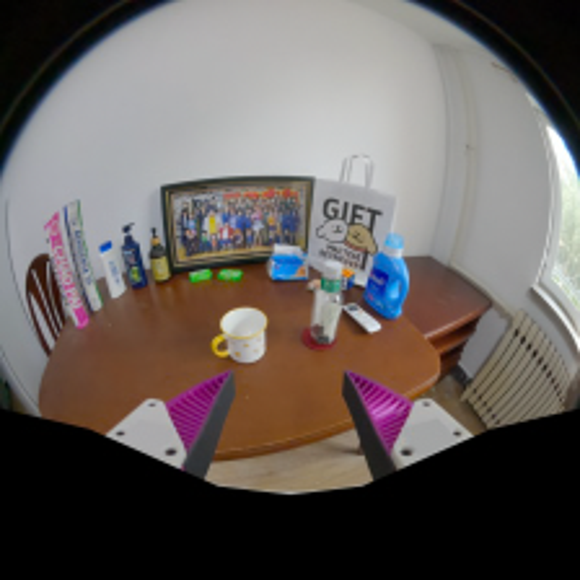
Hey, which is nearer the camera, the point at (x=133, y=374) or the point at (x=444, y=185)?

Of the point at (x=133, y=374) and the point at (x=444, y=185), the lower depth value goes to the point at (x=133, y=374).

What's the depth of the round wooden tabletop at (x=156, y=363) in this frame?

The camera is separated from the round wooden tabletop at (x=156, y=363) by 437 millimetres.

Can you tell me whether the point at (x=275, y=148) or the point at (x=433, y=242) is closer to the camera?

Of the two, the point at (x=275, y=148) and the point at (x=433, y=242), the one nearest the camera is the point at (x=275, y=148).

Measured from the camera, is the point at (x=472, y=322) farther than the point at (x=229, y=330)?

Yes.

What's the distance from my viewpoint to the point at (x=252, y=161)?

Along the camera's viewing axis, the point at (x=252, y=161) is 770 millimetres out.

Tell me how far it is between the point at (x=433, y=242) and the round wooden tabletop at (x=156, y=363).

Measured in 3D, the distance from the point at (x=433, y=242) to the round wooden tabletop at (x=156, y=363) is 1656 millimetres.

